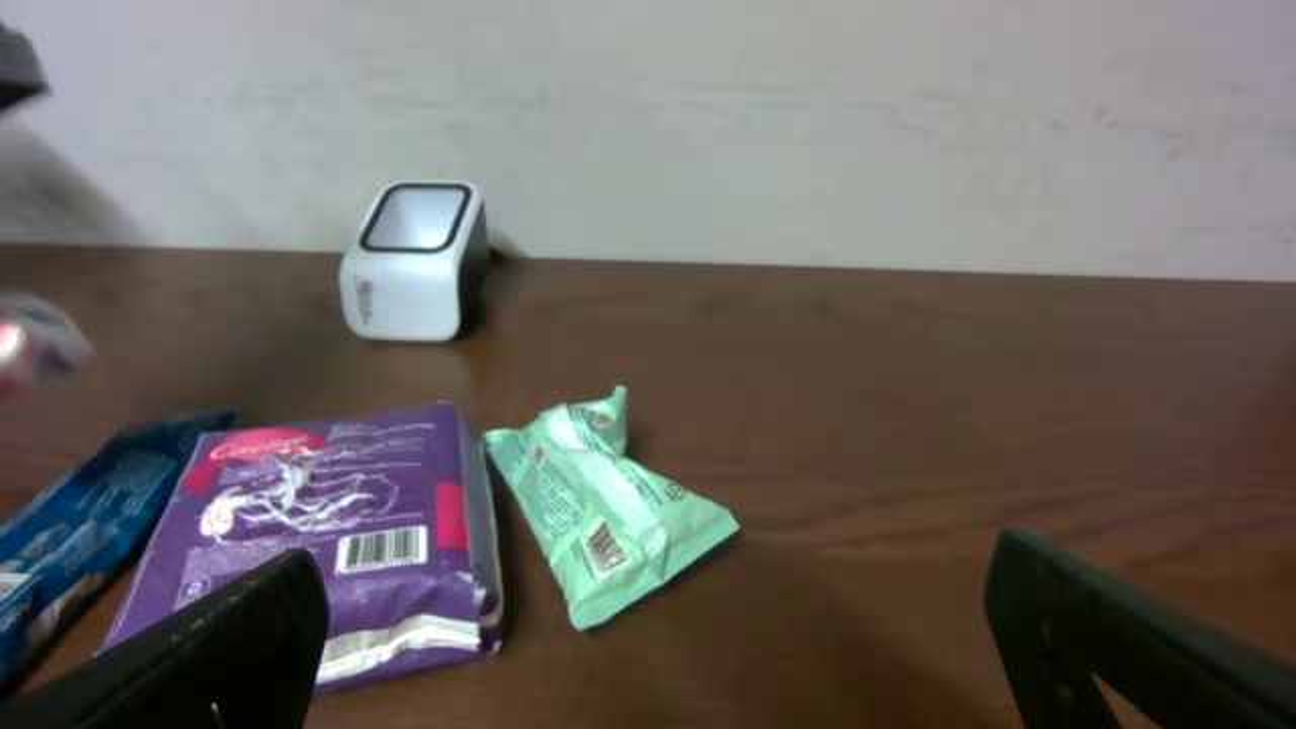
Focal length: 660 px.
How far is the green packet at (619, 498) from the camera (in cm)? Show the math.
True span ≈ 9.7 cm
Endpoints: (576, 405), (661, 586)
Span in the image = sqrt((661 - 576)^2 + (586 - 405)^2) = 200 px
Distance = focal length * true span / span in the image = 660 * 9.7 / 200 = 32.0 cm
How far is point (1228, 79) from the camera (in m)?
0.49
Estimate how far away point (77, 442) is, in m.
0.39
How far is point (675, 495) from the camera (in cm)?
29.5
